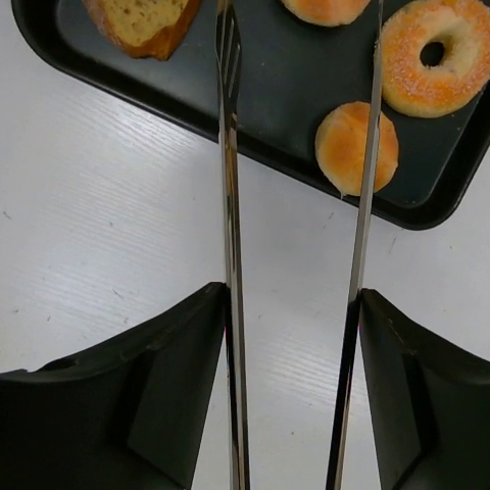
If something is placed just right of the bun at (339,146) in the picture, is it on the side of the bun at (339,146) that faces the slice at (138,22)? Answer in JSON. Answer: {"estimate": "no"}
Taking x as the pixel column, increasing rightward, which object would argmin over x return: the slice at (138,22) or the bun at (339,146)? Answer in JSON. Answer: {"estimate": "the slice"}
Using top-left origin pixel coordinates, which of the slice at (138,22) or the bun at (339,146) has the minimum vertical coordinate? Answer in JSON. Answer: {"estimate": "the slice"}
